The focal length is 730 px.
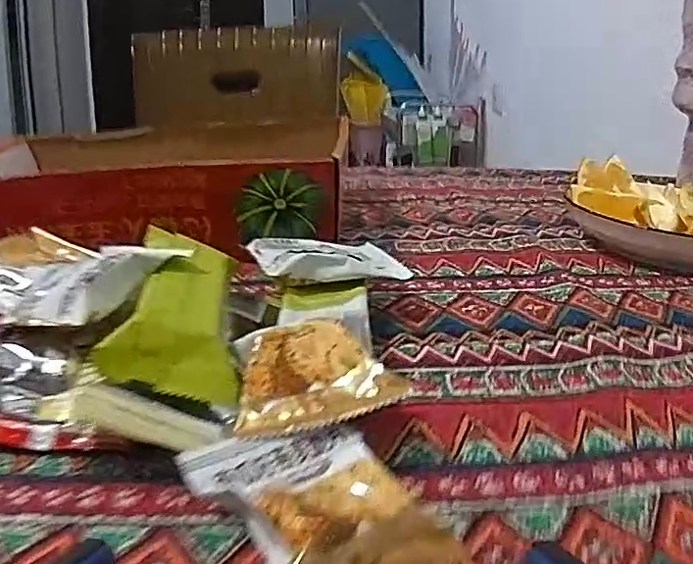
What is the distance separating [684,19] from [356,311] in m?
0.556

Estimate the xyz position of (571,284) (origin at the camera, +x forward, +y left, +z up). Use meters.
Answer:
(0.443, -0.141, 0.000)

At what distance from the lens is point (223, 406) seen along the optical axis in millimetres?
279

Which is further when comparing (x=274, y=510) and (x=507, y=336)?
(x=507, y=336)

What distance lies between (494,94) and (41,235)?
1828 millimetres

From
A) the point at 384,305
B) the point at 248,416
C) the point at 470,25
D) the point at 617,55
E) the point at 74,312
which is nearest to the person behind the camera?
the point at 248,416

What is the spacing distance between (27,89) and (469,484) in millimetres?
4027

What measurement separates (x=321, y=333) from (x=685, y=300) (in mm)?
266

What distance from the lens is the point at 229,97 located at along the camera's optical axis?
1337 millimetres

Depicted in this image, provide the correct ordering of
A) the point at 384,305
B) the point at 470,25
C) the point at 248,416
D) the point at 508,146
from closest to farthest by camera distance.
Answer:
1. the point at 248,416
2. the point at 384,305
3. the point at 508,146
4. the point at 470,25

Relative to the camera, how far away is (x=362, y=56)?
9.506ft

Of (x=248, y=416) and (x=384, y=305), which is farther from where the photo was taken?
(x=384, y=305)

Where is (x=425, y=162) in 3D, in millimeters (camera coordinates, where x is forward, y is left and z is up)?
(2113, -231, 352)

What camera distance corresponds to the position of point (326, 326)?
287mm

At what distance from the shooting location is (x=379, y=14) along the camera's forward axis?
306.1 cm

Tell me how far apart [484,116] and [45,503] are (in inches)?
81.74

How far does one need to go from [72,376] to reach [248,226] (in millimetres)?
218

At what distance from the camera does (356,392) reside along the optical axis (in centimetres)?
25.9

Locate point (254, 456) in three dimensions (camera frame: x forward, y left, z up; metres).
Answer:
(0.242, 0.031, -0.059)

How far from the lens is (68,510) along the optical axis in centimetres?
23.6

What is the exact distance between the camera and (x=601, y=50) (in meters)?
1.288

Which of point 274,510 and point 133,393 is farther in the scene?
point 133,393

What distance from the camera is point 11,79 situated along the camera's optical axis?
3397mm
